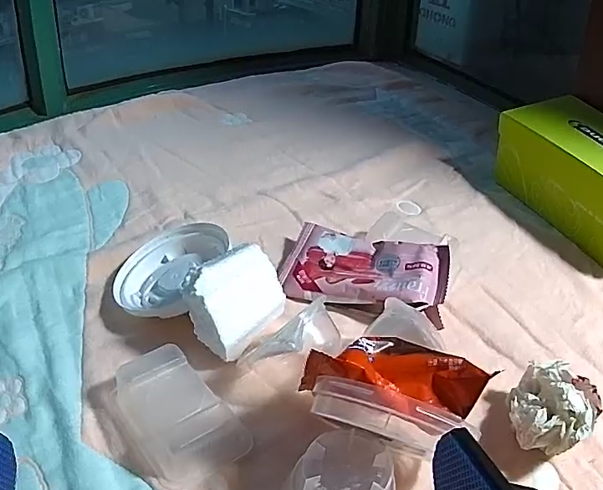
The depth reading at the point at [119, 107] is 66.4 cm.
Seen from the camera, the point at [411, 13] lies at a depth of 93.1 cm.
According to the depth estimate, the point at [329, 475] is 22.1 cm from the camera.
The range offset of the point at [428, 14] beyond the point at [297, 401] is 81.0 cm.
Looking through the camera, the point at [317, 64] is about 87.9 cm away.
